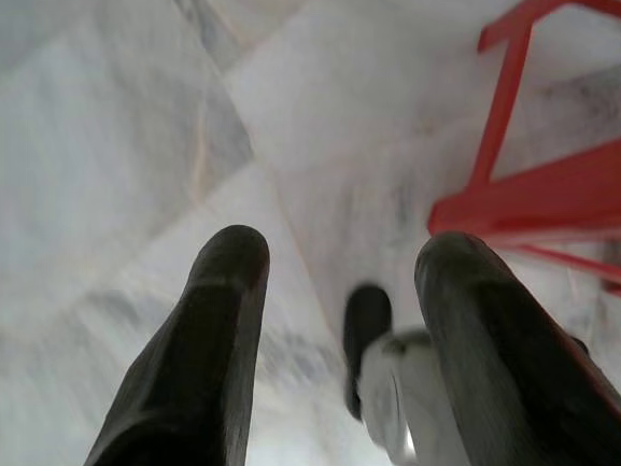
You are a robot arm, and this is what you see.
How far into the scene is the marble floor located at (95, 121), counting from the camera? -> 682 millimetres
If I'm looking through this camera, how far away is point (135, 108)? -> 681 millimetres
Give me the depth of point (371, 229). -> 672 millimetres
I want to know how far point (401, 100) is from the camera. -> 674 millimetres
